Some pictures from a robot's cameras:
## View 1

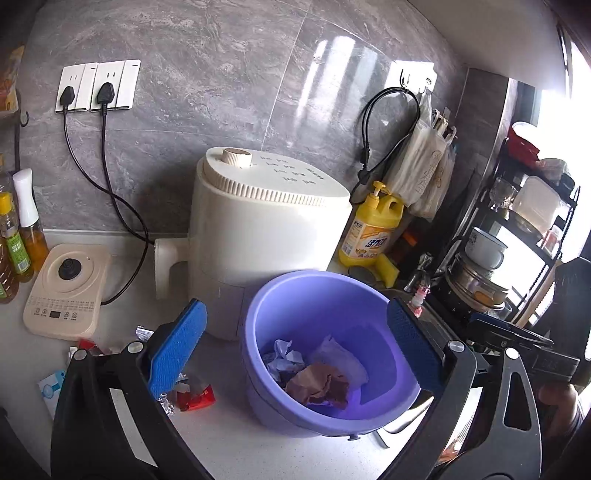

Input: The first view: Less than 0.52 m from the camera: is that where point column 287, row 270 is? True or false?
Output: True.
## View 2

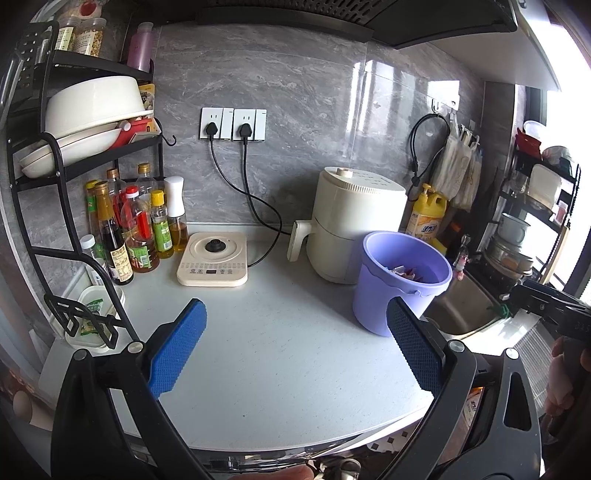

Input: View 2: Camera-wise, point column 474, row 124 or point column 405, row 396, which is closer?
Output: Point column 405, row 396.
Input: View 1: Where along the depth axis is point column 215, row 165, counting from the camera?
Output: 0.236 m.
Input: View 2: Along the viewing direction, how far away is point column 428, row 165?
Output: 0.691 m.
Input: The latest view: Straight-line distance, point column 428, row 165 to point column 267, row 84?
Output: 0.604 m.
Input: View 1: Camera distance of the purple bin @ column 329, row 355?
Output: 0.293 m.
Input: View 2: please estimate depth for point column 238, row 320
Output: 0.425 m.
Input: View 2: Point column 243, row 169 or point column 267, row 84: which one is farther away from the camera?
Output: Point column 243, row 169.
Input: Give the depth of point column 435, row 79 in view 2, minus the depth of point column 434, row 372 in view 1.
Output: 0.470 m.
